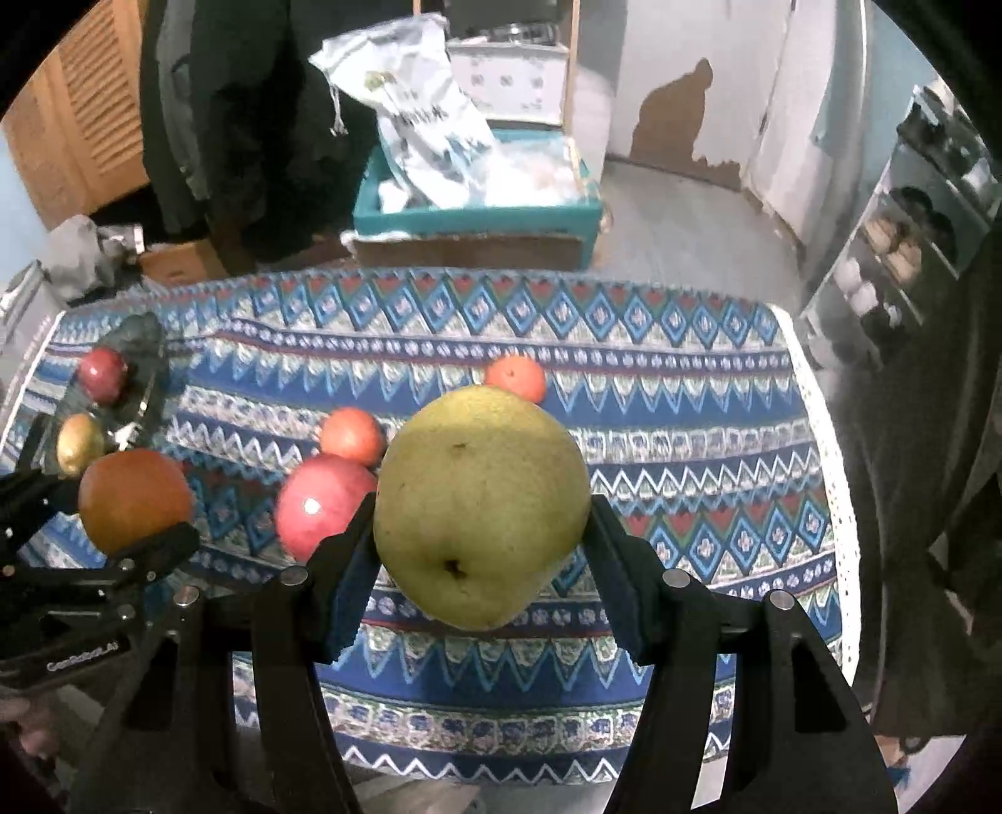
Q1. To centre the large red apple near [318, 501] in the photo, should the camera be panned right or left?
A1. Left

Q2. Reading the image from right to left, which do you come to first, the large yellow-green pear near [485, 493] or the large red apple near [318, 501]?
A2. The large yellow-green pear

